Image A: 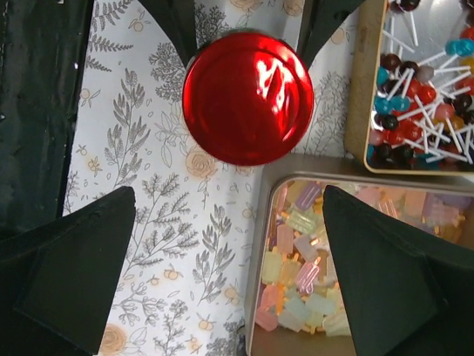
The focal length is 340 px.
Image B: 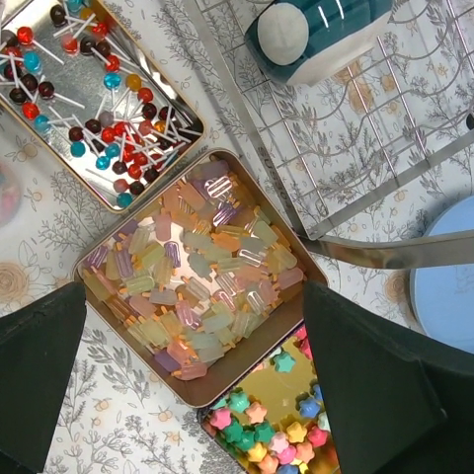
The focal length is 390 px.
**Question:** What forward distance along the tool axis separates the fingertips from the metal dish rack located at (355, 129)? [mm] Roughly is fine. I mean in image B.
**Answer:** 285

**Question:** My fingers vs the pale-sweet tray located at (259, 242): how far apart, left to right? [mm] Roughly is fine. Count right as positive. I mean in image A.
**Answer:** 25

